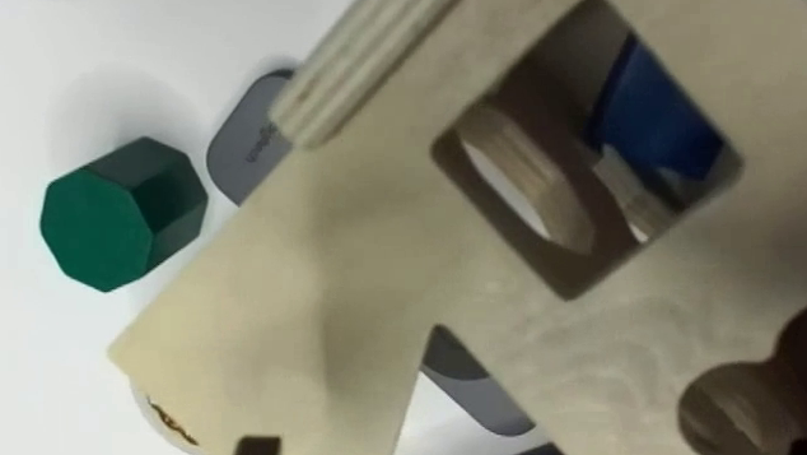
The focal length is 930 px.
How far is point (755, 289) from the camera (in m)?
0.146
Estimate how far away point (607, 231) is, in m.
0.195
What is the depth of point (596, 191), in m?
0.210
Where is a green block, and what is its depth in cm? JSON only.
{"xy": [125, 205], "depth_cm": 28.0}
